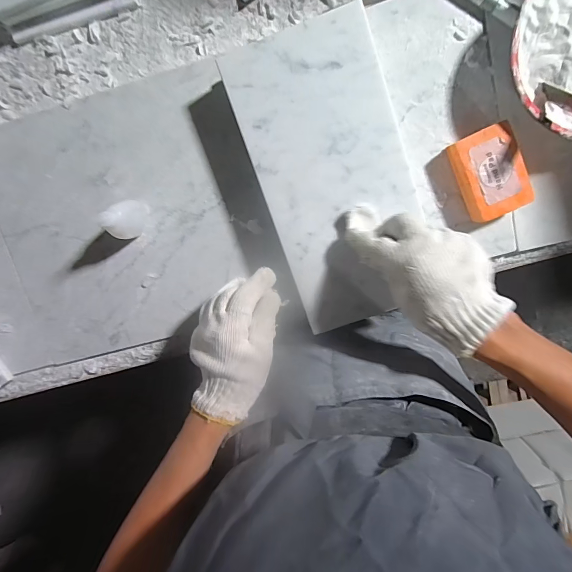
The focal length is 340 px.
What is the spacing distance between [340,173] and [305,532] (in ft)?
0.998

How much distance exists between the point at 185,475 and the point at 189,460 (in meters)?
0.013

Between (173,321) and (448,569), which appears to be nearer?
(448,569)

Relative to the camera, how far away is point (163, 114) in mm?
404

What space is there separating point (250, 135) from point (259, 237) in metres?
0.117

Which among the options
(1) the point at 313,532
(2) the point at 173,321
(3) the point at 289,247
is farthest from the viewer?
(2) the point at 173,321

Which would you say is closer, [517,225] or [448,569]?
[448,569]

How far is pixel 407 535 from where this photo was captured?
0.165 m

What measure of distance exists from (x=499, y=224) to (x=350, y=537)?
37.5 centimetres

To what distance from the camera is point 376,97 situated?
0.340 metres

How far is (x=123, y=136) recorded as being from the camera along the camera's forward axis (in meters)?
0.408

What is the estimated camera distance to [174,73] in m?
0.400

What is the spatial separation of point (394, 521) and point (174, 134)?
1.381ft

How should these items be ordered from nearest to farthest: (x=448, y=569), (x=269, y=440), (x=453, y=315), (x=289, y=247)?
(x=448, y=569) → (x=453, y=315) → (x=269, y=440) → (x=289, y=247)

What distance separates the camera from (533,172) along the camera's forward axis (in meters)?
0.391

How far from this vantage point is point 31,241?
439 millimetres

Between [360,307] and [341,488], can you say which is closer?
[341,488]

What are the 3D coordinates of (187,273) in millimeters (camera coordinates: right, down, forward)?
(-125, -16, 437)

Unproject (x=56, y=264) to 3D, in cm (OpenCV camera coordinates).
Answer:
(-29.3, -2.8, 44.2)

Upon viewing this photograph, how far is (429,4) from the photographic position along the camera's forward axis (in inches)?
14.39

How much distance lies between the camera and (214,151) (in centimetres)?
40.5

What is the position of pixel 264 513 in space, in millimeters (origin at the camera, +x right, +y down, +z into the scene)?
(-13, 136, 209)

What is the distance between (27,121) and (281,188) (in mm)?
328
